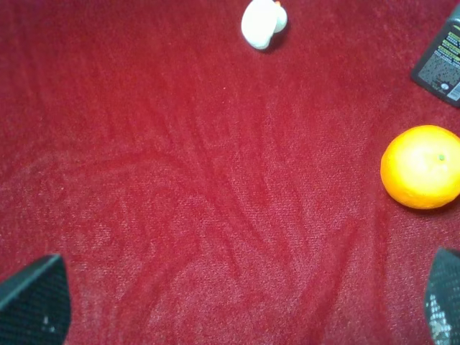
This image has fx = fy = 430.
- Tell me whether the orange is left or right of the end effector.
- Right.
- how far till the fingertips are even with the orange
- Approx. 25.3 cm.
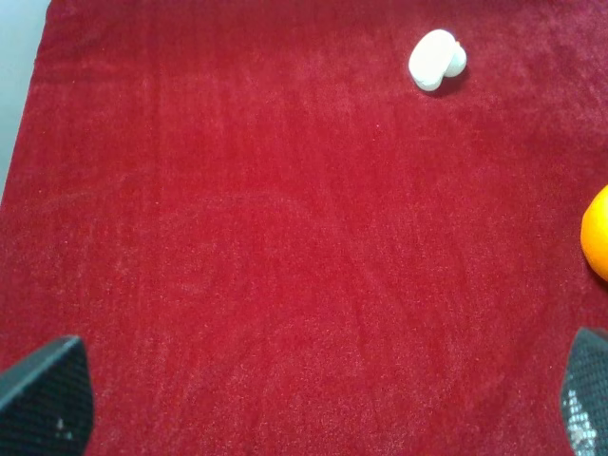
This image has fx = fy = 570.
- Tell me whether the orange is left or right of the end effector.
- Right.
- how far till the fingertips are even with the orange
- Approx. 25.2 cm.
